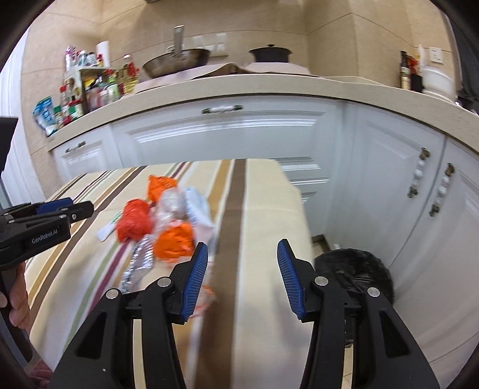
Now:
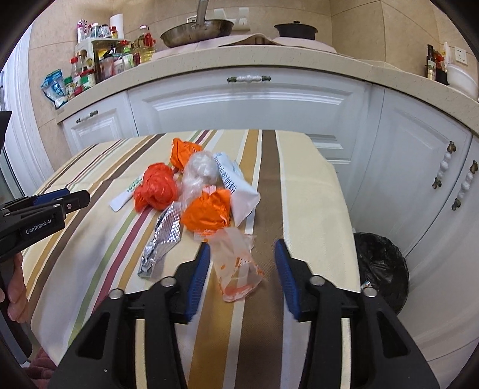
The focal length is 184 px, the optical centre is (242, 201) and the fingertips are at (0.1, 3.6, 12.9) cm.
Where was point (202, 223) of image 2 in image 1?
[167, 253]
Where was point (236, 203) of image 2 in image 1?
[198, 234]
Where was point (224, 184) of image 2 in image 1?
[189, 218]
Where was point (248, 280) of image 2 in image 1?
[204, 300]
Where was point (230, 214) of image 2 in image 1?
[193, 244]
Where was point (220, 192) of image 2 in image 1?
[182, 226]
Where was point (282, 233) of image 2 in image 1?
[238, 259]
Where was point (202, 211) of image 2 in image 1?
[167, 243]
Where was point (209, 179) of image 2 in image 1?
[176, 214]
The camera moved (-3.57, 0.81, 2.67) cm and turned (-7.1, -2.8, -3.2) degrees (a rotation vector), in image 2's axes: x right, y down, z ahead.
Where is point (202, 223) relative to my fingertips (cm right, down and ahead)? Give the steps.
In image 1: (167, 253)
Lens distortion: too large to triangulate
Estimated depth ≈ 15.4 cm
Right of the camera ≈ -3.4 cm
Down from the camera ≈ 2.0 cm
From the fingertips = (right, down, depth) − fingertips = (-3.4, 2.0, 15.4) − (0.1, 3.6, 12.9) = (-3.5, -1.6, 2.5) cm
Between the fingers? no
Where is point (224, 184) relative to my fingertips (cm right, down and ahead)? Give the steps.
In image 1: (189, 218)
Lens distortion: too large to triangulate
Estimated depth ≈ 20.0 cm
Right of the camera = (x − centre x) × depth ÷ focal length = (224 − 242) × 20.0 ÷ 184 = -2.0 cm
Down from the camera = (y − centre y) × depth ÷ focal length = (184 − 201) × 20.0 ÷ 184 = -1.8 cm
From the fingertips = (right, down, depth) − fingertips = (-2.0, -1.8, 20.0) − (0.1, 3.6, 12.9) = (-2.1, -5.4, 7.1) cm
Between the fingers? no
